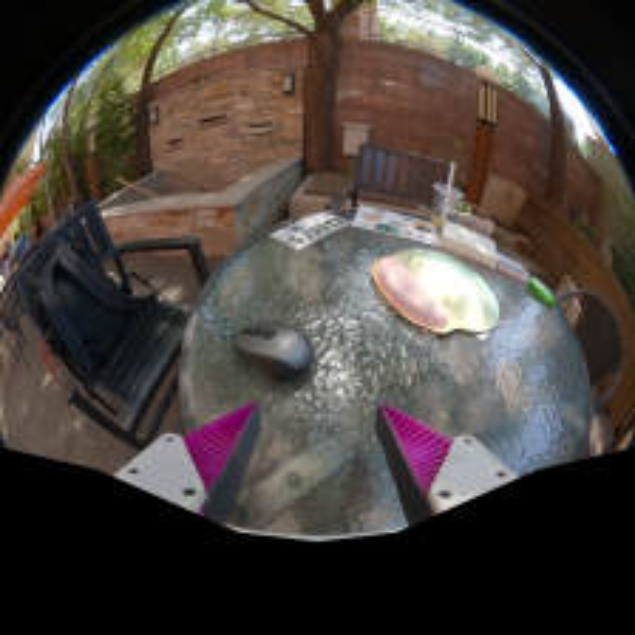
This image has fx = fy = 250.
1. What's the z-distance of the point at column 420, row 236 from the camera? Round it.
21 in or so.
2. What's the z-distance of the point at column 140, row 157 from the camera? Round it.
102 in or so.
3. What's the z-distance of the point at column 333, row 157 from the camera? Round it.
112 in or so.
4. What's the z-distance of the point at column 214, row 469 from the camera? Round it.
3 in or so.
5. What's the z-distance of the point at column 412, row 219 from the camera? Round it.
24 in or so.
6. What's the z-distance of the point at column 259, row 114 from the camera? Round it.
91 in or so.
